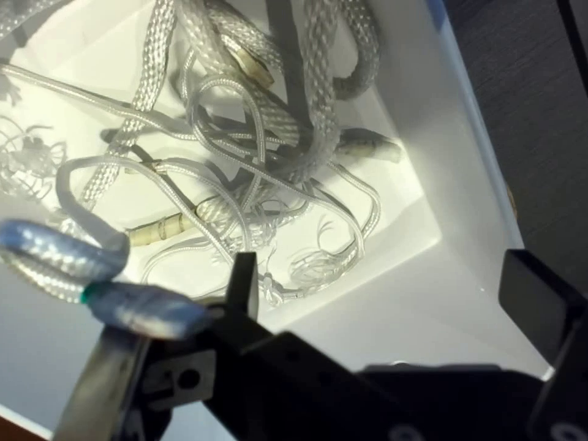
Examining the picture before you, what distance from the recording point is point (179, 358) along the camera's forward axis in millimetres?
111

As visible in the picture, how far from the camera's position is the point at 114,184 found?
0.348m

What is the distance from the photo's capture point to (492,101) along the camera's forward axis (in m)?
1.248

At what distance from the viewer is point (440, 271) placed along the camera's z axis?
1.362 feet

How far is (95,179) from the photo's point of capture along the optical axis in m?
0.341

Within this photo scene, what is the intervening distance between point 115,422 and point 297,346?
0.121ft

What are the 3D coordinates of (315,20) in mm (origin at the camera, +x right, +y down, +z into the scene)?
(14, -134, 301)

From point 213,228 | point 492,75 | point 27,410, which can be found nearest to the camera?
point 27,410

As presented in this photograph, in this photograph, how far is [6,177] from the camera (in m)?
0.330

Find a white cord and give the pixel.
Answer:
(62, 251)

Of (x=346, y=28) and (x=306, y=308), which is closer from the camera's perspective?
(x=346, y=28)

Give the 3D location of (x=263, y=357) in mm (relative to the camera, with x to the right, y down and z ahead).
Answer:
(-6, 28, 91)

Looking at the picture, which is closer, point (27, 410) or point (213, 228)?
point (27, 410)

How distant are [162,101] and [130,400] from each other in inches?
10.70

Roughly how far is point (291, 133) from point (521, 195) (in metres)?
1.345

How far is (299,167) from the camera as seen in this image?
1.188 ft

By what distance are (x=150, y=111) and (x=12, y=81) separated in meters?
0.088

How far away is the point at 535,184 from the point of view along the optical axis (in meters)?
1.445
